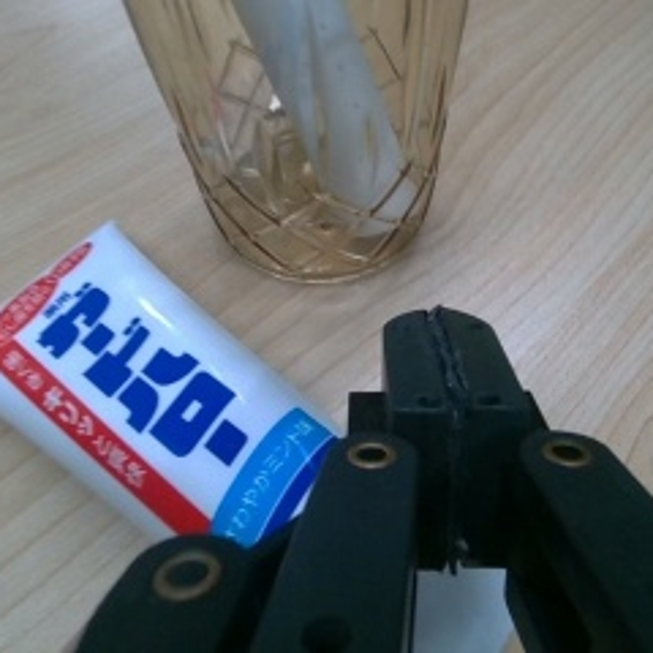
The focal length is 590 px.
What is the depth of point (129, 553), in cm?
13.8
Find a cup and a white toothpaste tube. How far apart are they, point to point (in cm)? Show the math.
Cup: at (303, 82), depth ~ 12.2 cm
White toothpaste tube: at (99, 360), depth ~ 13.6 cm
Gap across the image ~ 7.6 cm
Depth gap = 13.6 - 12.2 = 1.4 cm
Straight-line distance = sqrt(gap across the image**2 + depth gap**2) = sqrt(7.6**2 + 1.4**2) = 7.7 cm
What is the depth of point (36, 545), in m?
0.14
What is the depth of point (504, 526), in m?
0.08
